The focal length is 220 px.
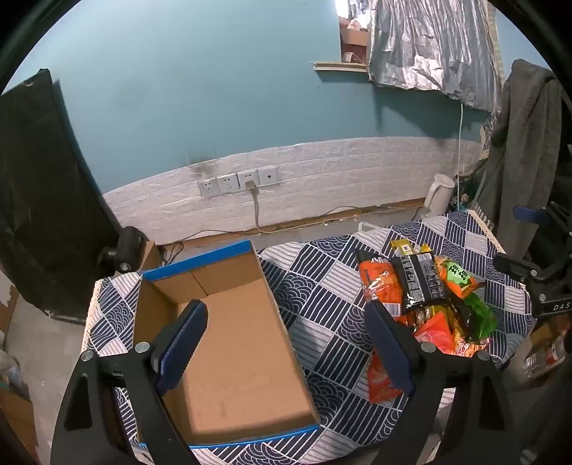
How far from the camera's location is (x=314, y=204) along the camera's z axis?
101.4 centimetres

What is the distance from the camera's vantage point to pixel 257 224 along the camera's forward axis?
41.25 inches

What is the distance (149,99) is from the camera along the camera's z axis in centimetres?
55.2

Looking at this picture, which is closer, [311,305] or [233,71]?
[311,305]

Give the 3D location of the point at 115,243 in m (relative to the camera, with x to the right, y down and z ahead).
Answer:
(-0.837, 0.012, 0.852)

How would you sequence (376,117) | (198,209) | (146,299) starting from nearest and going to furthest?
(146,299), (376,117), (198,209)

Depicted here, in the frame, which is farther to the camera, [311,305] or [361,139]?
[361,139]

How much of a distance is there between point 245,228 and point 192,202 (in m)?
0.287

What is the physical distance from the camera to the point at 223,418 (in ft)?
0.817

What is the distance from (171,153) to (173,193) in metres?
0.188

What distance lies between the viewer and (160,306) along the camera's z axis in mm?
368

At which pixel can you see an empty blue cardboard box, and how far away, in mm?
[231,332], 367 mm

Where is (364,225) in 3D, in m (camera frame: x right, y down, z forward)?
(0.399, -0.080, 1.040)

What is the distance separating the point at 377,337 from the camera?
88 millimetres

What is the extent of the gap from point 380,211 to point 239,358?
3.370 feet

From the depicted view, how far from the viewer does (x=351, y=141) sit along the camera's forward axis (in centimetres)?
81.2

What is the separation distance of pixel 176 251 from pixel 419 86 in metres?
1.330

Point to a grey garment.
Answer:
(517, 149)

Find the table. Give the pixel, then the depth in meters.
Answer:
[321,308], 0.367 meters

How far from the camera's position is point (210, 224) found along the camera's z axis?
1.005m
